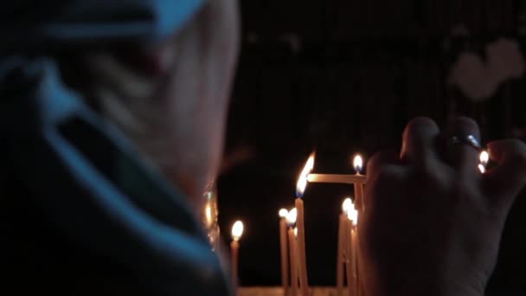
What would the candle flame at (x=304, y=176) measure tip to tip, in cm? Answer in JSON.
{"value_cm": 3.4}
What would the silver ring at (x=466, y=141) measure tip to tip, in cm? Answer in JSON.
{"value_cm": 1.9}
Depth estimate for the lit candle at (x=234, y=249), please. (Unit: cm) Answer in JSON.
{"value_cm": 80.0}
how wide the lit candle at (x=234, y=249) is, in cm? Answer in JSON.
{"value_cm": 0.6}
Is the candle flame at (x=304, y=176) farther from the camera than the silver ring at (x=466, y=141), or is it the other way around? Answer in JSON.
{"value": "candle flame"}
